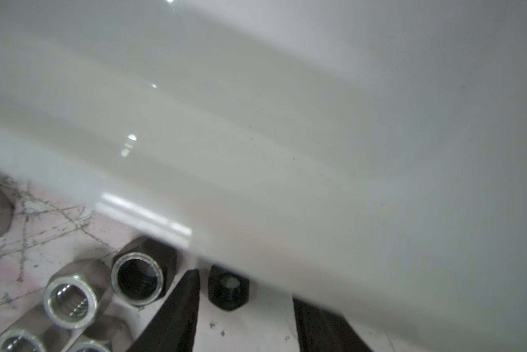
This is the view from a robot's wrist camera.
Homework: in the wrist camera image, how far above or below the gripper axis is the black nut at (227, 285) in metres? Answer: Down: 0.003 m
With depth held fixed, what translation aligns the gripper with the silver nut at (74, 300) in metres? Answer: Left: 0.078 m and down: 0.007 m
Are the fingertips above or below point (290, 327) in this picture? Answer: Above
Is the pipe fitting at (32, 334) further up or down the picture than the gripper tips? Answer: Down
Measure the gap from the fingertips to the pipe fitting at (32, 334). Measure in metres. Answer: 0.095 m
